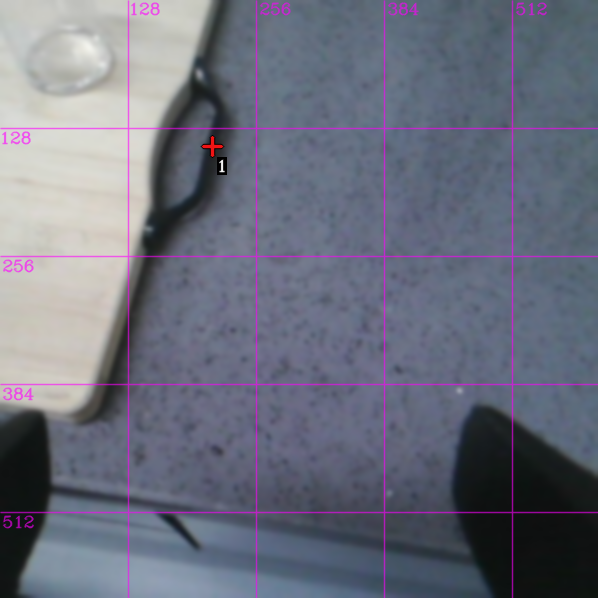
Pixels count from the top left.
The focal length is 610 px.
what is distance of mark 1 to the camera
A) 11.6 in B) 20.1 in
A
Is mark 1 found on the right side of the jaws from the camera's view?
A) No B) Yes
A
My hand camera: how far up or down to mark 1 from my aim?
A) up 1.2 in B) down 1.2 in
A
